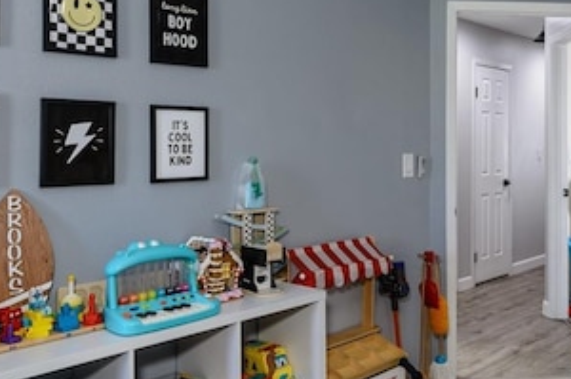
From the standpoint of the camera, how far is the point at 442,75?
322cm

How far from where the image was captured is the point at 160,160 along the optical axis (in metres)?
2.30

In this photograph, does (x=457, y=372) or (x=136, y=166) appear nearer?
(x=136, y=166)

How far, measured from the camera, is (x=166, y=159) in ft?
7.59

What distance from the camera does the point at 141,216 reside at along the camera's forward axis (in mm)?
2290

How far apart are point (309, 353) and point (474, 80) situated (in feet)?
12.3

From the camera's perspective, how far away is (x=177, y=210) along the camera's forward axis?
2.37 meters

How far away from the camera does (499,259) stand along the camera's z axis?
572 centimetres

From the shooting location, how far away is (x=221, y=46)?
2.44 meters

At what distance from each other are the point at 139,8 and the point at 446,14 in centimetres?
170

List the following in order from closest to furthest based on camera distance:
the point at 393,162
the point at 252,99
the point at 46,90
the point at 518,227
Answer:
the point at 46,90 < the point at 252,99 < the point at 393,162 < the point at 518,227

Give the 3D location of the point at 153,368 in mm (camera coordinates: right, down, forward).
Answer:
(-444, 628, 2360)

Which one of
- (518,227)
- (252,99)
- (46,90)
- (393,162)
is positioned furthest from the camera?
(518,227)

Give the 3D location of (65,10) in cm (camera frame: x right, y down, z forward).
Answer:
(-67, -57, 207)

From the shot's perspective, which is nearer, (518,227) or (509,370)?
(509,370)

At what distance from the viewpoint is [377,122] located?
301 centimetres

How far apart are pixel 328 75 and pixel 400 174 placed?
69 centimetres

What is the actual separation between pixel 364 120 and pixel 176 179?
1020mm

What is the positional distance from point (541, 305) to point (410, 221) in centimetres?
223

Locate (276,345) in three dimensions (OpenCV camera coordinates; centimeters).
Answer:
(-2, 59, 242)

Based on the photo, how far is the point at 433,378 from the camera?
125 inches

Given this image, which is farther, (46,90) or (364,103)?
(364,103)

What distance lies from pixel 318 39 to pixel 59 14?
1.08 m
